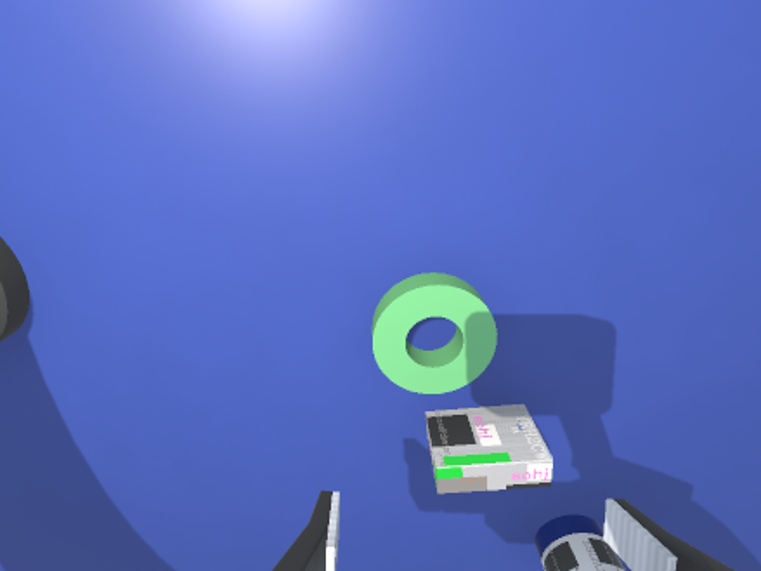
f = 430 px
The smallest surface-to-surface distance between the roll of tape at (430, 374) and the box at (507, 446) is 2.6 cm.
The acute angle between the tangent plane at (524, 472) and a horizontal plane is 0°.
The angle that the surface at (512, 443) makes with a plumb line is 0°.
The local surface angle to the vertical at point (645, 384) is 90°.
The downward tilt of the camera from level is 69°.
